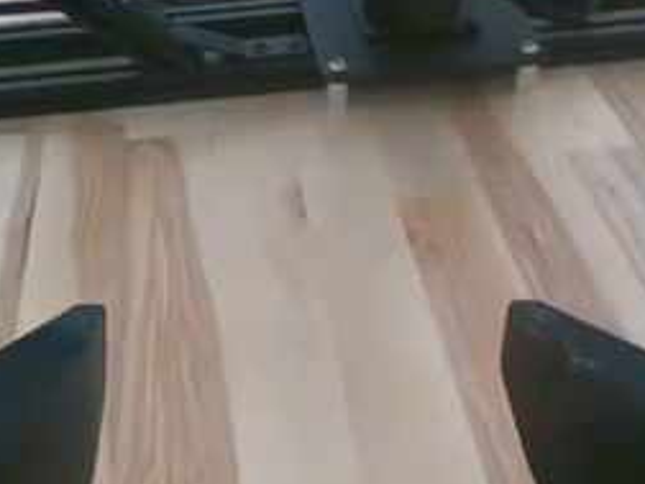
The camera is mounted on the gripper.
> Would you say the surface at (643, 29) lies more than 1000 millimetres from where the camera is?
No.
> the depth at the surface at (267, 311) (mm)?
Approximately 357 millimetres.
> i need the depth for the surface at (165, 423)
Answer in mm.
I'd estimate 317 millimetres.
> What's the as-the-crow-flies distance from the surface at (111, 152) to the surface at (318, 201) (mm)?
My estimate is 116 millimetres.
> If you stretched a string from the surface at (267, 311) straight to the surface at (408, 216), how long would it be (mm)?
It comes to 87 millimetres.
